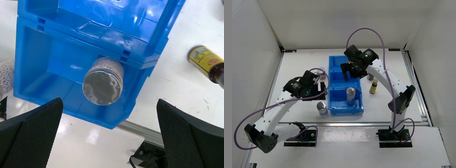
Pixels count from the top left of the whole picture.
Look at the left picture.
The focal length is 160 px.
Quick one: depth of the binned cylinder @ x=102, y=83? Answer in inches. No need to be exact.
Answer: 9 inches
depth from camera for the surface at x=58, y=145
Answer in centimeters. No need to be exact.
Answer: 52 centimeters
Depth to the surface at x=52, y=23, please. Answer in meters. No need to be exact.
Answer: 0.24 meters
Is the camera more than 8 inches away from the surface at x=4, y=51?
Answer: yep
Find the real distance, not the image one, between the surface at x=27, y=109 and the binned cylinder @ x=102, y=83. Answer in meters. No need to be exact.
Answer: 0.34 meters
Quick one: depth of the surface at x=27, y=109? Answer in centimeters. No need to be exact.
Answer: 46 centimeters
